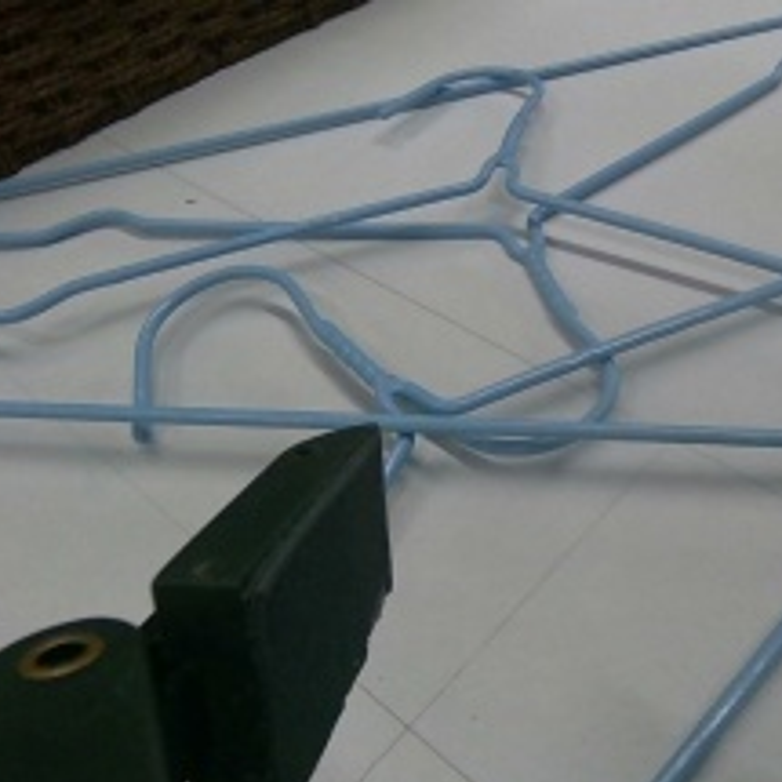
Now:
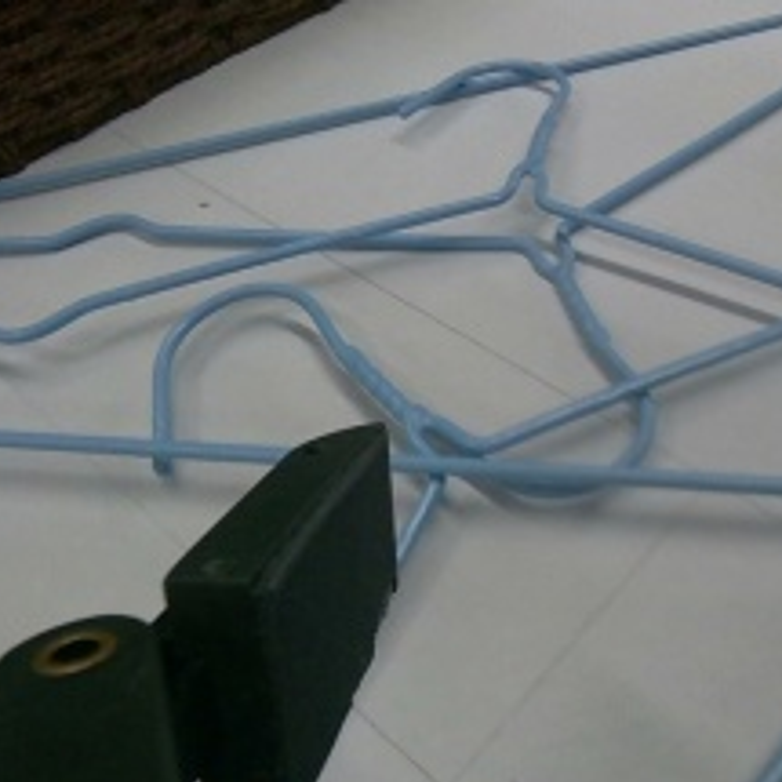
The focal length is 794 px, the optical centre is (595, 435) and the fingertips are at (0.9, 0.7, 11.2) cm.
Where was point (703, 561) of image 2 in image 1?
[664, 510]
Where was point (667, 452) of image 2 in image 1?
[630, 410]
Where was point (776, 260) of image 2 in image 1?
[739, 237]
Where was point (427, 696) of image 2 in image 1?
[392, 639]
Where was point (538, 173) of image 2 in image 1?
[510, 165]
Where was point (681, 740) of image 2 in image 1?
[639, 675]
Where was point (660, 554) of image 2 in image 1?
[622, 504]
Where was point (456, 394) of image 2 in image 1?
[426, 363]
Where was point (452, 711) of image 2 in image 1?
[416, 652]
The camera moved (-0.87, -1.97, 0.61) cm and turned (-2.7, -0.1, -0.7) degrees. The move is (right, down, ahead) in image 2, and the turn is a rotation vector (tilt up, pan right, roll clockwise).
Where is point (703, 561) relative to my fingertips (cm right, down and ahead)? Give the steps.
Match in image 1: (664, 510)
Lens distortion: small
Corrected for the turn = (664, 510) rotated by (2.7, 0.1, 0.7) degrees = (664, 473)
Shift in y = 473 - 561 = -88 px
Pixels from centre = 473 - 435 = 38 px
Depth = (focal length * move down - pixels from centre * move ahead) / shift = (794 * (-1.97) - 38 * 0.61) / (-88) = (-1564.18 - 23.18) / (-88) = -1587.36 / (-88) = 18.0 cm
Right of the camera = (x - centre x) * depth / focal length = (703 - 595) * 18.0 / 794 = 2.4 cm
Down from the camera = (y - centre y) * depth / focal length = (561 - 435) * 18.0 / 794 = 2.9 cm
Offset = (right, down, depth) - fingertips = (2.4, 2.9, 18.0) - (0.9, 0.7, 11.2) = (1.5, 2.2, 6.8) cm
Is that point where the fingertips would close? no
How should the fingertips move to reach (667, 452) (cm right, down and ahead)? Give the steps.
Match in image 1: (630, 410)
Lens distortion: small
Corrected for the turn = (630, 410) rotated by (2.7, 0.1, 0.7) degrees = (632, 373)
Shift in y = 373 - 452 = -79 px
Pixels from centre = 373 - 435 = -62 px
Depth = (focal length * move down - pixels from centre * move ahead) / shift = (794 * (-1.97) - (-62) * 0.61) / (-79) = (-1564.18 - (-37.82)) / (-79) = -1526.36 / (-79) = 19.3 cm
Right of the camera = (x - centre x) * depth / focal length = (667 - 595) * 19.3 / 794 = 1.8 cm
Down from the camera = (y - centre y) * depth / focal length = (452 - 435) * 19.3 / 794 = 0.4 cm
Offset = (right, down, depth) - fingertips = (1.8, 0.4, 19.3) - (0.9, 0.7, 11.2) = (0.9, -0.3, 8.1) cm
Is that point where the fingertips would close? no
